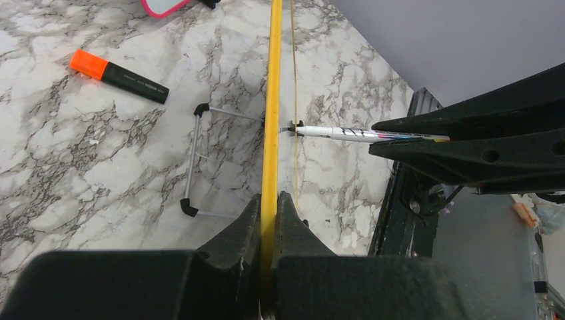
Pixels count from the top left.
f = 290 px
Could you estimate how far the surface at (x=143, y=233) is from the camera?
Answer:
~31 cm.
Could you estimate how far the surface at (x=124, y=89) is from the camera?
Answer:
~34 cm.
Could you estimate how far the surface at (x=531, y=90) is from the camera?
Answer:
~17 cm.
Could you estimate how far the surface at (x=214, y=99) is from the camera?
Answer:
~42 cm.
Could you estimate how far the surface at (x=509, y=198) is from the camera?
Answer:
~86 cm.
